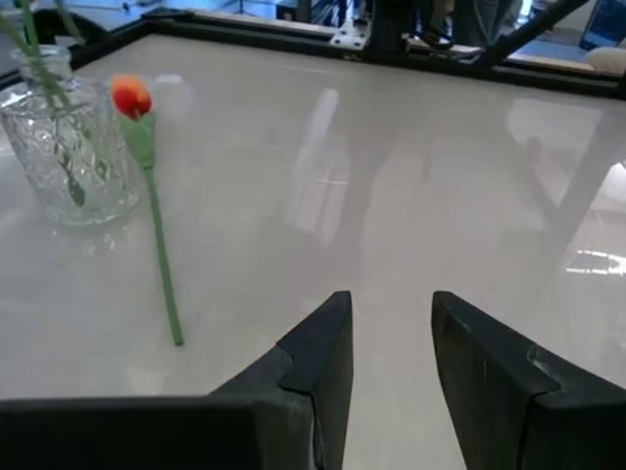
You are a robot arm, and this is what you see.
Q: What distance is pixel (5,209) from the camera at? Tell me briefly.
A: Pixel (5,209) sits about 330 mm away.
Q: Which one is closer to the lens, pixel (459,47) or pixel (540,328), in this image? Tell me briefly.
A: Pixel (540,328) is closer.
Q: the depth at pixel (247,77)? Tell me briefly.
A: Estimated at 565 mm.
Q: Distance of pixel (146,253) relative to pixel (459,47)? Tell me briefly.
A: I'd say 566 mm.
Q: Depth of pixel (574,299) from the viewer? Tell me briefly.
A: Pixel (574,299) sits about 279 mm away.
